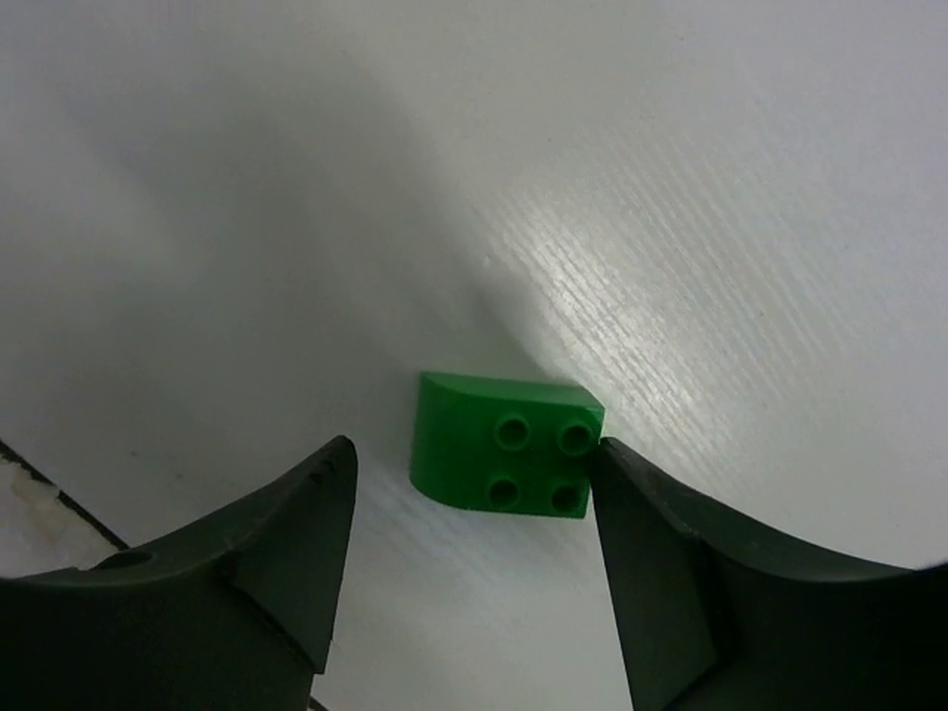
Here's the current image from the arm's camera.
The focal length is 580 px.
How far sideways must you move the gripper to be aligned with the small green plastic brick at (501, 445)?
right by 0.7cm

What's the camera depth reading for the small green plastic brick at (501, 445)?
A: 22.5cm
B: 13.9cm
B

